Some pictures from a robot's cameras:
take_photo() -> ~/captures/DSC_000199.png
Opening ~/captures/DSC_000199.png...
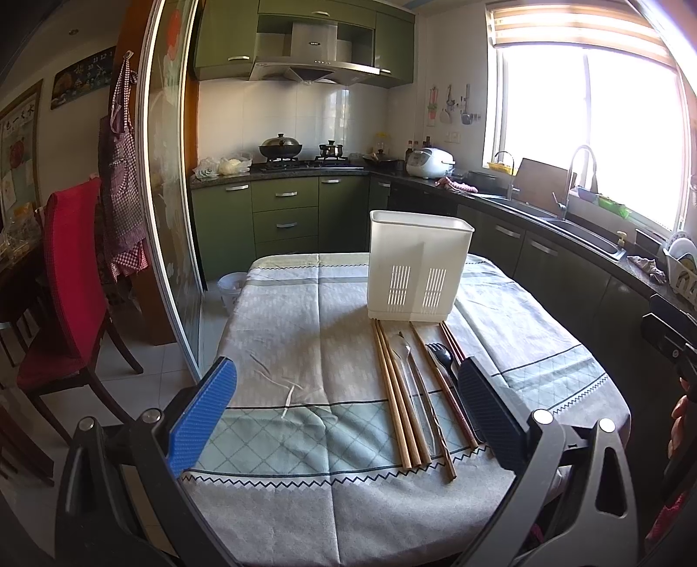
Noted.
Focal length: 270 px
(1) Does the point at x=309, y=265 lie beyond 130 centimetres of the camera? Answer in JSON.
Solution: {"estimate": false}
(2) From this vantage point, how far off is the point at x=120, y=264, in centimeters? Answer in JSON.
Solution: {"estimate_cm": 93.3}
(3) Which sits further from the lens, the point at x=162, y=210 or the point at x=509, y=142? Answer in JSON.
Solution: {"estimate": "point at x=509, y=142"}
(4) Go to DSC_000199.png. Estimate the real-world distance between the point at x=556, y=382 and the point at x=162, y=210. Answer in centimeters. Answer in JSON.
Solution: {"estimate_cm": 126.9}
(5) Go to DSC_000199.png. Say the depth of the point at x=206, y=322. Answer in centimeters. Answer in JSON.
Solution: {"estimate_cm": 147.0}
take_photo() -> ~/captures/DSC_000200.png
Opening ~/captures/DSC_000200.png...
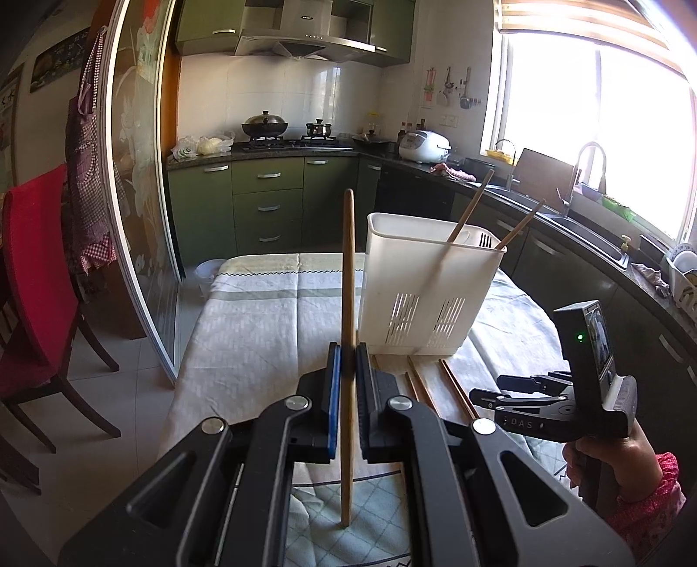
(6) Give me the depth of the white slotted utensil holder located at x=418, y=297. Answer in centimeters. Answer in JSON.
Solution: {"estimate_cm": 27.1}
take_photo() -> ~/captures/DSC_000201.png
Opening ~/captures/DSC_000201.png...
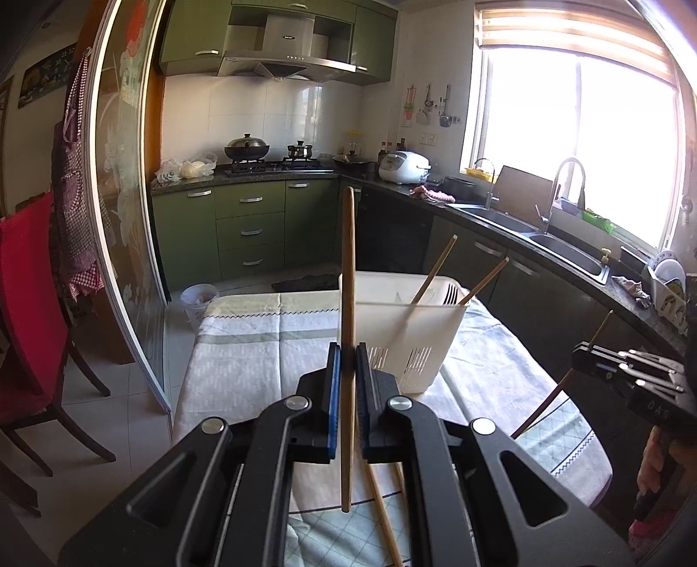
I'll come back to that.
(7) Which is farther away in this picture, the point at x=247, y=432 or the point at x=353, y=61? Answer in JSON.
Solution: {"estimate": "point at x=353, y=61"}
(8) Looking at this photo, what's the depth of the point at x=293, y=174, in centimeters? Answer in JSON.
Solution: {"estimate_cm": 162.9}
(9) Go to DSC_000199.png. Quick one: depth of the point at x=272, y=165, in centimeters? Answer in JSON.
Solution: {"estimate_cm": 182.3}
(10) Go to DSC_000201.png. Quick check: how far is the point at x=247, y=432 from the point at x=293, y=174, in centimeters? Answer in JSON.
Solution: {"estimate_cm": 177.0}
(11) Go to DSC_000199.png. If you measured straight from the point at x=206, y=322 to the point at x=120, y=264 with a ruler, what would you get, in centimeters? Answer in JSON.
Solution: {"estimate_cm": 66.8}
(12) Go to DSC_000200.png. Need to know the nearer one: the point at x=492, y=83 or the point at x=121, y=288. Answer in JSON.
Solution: {"estimate": "point at x=121, y=288"}
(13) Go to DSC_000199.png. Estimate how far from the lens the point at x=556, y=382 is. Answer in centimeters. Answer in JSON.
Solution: {"estimate_cm": 28.4}
